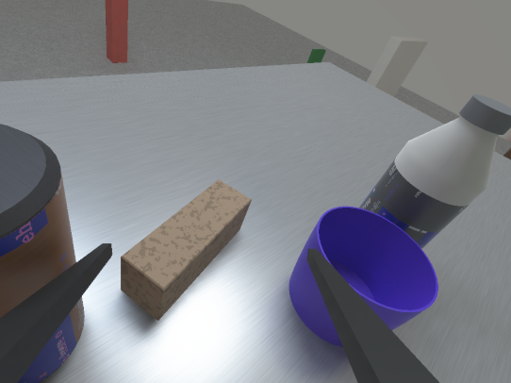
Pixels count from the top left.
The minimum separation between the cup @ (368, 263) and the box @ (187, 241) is 54 mm.
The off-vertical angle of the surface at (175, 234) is 90 degrees.
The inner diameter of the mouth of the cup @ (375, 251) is 82 mm.
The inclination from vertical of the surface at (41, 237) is 0 degrees.
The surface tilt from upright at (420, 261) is 1 degree.
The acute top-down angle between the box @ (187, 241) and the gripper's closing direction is 59 degrees.
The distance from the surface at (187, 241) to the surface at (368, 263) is 157 mm.
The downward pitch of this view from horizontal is 39 degrees.
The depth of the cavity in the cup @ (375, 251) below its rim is 60 mm.
